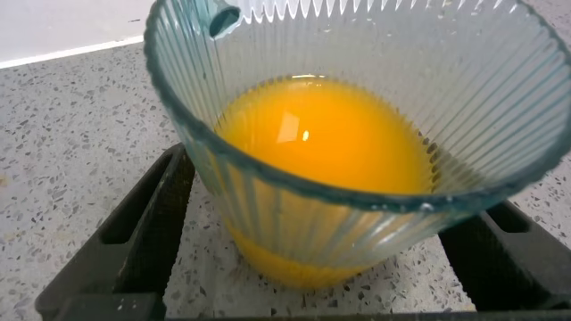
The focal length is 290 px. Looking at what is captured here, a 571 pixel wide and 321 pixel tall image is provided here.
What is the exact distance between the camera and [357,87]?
0.110 metres

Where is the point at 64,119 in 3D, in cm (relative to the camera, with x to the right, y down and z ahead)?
(-13.2, -2.5, 17.4)

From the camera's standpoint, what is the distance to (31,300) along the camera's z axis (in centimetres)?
12.1

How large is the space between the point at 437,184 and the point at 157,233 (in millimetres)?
82

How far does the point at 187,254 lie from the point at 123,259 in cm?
7.1

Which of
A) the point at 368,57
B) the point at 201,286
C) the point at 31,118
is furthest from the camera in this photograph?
the point at 31,118

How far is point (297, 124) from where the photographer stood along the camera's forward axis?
11.0 cm

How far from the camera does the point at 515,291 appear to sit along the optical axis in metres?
0.065

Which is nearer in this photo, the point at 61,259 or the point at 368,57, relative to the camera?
the point at 368,57

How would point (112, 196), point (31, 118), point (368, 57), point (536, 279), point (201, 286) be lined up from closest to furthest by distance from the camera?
point (536, 279) < point (368, 57) < point (201, 286) < point (112, 196) < point (31, 118)

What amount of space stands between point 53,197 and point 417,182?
170 millimetres

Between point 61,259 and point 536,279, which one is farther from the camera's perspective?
point 61,259

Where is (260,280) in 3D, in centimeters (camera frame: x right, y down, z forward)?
(-0.9, 5.5, 13.0)

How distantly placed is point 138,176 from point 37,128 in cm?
7.4

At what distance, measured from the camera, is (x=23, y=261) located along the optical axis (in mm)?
130

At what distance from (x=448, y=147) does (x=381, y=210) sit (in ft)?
0.200

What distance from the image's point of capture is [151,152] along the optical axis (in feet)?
0.539

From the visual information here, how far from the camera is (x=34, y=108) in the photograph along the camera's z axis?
0.585 feet

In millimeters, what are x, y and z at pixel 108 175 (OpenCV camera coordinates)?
(-93, 9, 155)

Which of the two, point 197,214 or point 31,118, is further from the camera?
point 31,118

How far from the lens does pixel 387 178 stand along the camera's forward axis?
0.316 feet

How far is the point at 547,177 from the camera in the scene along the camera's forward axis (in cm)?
16.9

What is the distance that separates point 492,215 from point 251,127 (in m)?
0.080
